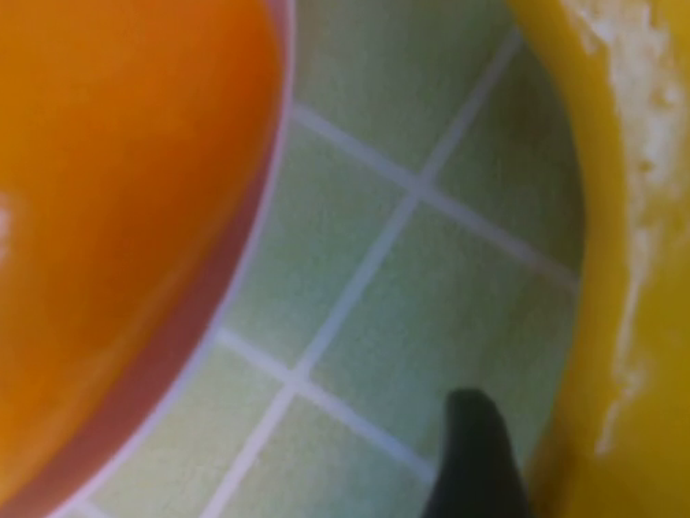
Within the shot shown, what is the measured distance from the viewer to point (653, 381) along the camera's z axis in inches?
4.06

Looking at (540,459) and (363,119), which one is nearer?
(540,459)

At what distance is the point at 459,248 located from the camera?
156 millimetres

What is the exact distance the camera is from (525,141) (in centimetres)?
15.3

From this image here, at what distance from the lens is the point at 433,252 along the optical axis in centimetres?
15.7

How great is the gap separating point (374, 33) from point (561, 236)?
0.171 feet

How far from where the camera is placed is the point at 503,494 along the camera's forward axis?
85 millimetres

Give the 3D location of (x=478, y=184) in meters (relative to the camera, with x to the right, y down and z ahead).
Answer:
(0.025, -0.014, 0.155)

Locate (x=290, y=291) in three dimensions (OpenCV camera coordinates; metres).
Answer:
(-0.010, 0.006, 0.160)

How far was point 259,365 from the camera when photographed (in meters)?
0.160

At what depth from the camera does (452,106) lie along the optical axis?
6.16 inches

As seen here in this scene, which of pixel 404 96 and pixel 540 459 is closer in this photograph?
pixel 540 459

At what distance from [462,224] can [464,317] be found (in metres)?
0.017

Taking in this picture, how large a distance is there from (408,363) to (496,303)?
0.020 meters

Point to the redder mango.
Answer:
(67, 200)

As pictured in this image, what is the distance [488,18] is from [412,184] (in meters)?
0.033

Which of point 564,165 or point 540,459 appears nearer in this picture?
point 540,459

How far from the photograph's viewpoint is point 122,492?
163 mm
